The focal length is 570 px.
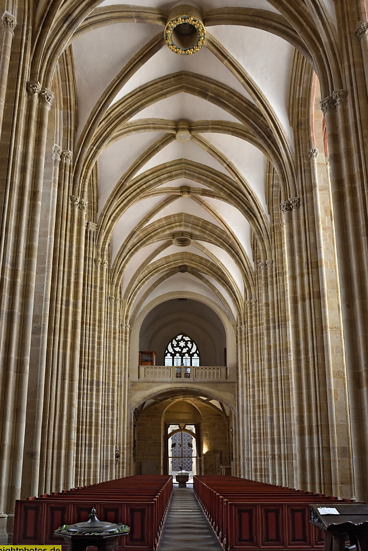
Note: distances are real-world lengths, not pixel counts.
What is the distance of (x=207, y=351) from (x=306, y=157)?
75.9 feet

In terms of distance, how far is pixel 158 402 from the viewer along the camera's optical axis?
35.0 m

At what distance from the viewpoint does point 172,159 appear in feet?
66.1

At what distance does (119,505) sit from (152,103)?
1148cm

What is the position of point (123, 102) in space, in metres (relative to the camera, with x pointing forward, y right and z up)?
(15.54, -1.64, 4.69)

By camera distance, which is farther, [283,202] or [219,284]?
[219,284]

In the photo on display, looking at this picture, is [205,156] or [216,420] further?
[216,420]

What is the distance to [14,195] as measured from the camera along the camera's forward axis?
913cm

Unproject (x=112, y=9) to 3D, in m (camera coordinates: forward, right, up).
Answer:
(12.56, -1.57, 5.85)

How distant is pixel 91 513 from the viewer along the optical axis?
5637 mm

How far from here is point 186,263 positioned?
2875cm

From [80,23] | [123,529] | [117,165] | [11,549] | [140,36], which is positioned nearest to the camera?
[123,529]

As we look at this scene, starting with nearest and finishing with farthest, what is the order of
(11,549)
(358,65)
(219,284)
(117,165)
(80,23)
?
(11,549) → (358,65) → (80,23) → (117,165) → (219,284)

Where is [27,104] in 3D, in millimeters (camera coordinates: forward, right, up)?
(10028, -2740, 2991)

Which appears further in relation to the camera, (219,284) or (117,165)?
(219,284)

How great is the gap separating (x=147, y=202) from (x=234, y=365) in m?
11.6

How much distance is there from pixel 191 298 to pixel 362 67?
2400 cm

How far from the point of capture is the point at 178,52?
13737 mm

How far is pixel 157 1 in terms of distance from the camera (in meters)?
12.8

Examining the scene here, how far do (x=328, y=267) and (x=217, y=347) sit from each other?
23147 mm

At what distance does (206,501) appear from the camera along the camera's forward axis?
47.5 feet

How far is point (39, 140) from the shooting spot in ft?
33.3

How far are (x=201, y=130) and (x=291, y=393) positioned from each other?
835cm
